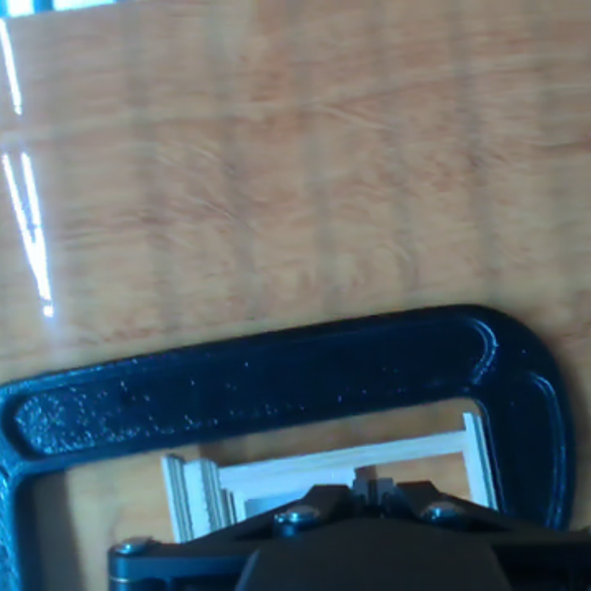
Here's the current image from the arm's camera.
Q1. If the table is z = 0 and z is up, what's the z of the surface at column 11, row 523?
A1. Its height is 0.016 m.

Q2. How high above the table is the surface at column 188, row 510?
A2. Its height is 0.022 m.

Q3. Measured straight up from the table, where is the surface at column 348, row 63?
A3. It's 0.000 m up.

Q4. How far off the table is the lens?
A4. It's 0.369 m up.

